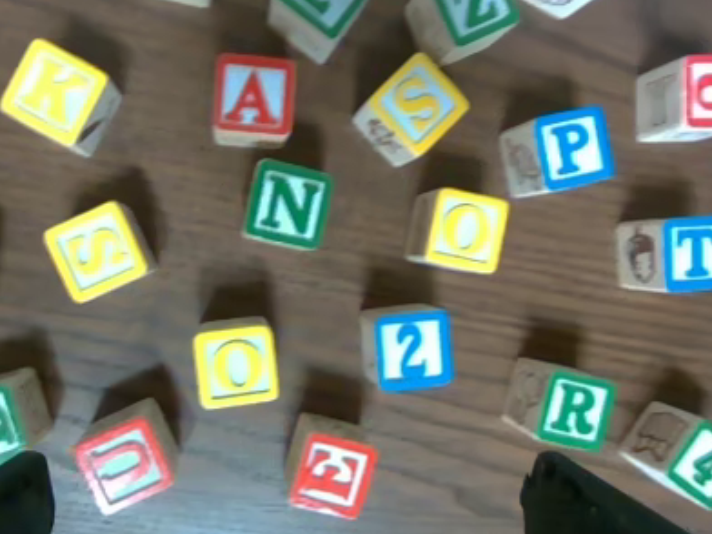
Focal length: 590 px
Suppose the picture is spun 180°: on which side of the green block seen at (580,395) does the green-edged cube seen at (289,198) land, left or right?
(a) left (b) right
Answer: b
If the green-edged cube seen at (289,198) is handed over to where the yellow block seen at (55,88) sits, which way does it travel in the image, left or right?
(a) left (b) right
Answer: a
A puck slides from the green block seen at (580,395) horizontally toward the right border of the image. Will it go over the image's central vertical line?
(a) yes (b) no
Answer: b
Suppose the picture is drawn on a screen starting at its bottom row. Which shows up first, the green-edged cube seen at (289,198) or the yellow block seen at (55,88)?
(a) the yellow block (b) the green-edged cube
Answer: b
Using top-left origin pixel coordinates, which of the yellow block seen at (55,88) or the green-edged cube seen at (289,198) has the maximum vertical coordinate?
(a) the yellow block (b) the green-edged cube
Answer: b
